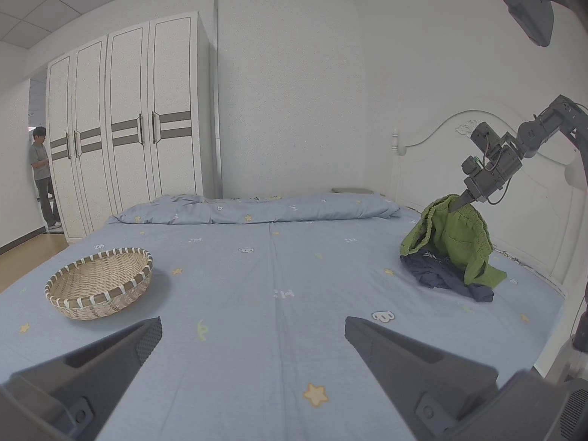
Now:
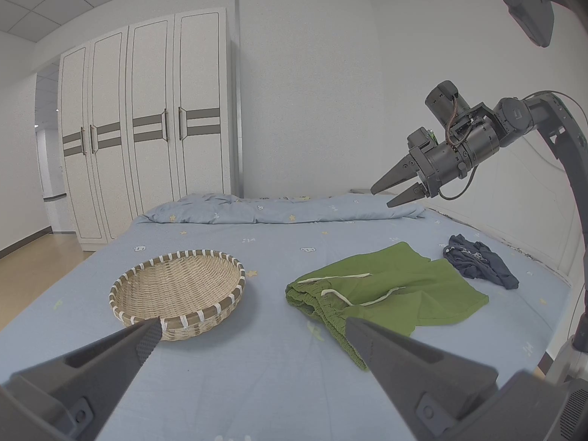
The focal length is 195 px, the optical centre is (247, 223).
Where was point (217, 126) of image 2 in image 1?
[189, 128]
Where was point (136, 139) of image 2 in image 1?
[115, 143]
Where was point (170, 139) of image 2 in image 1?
[145, 142]
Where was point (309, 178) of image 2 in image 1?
[289, 177]
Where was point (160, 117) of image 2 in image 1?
[136, 121]
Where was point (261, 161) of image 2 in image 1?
[239, 161]
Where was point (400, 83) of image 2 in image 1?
[382, 78]
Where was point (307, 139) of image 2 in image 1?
[286, 138]
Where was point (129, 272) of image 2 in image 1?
[71, 265]
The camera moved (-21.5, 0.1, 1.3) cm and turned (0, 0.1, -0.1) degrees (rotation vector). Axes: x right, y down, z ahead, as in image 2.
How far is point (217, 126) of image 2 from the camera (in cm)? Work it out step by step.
Same point in image 1: (189, 128)
Lens distortion: too large to triangulate
Estimated depth ≈ 128.4 cm
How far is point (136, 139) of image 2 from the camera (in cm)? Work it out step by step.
Same point in image 1: (115, 143)
Lens distortion: too large to triangulate
Estimated depth ≈ 129.4 cm
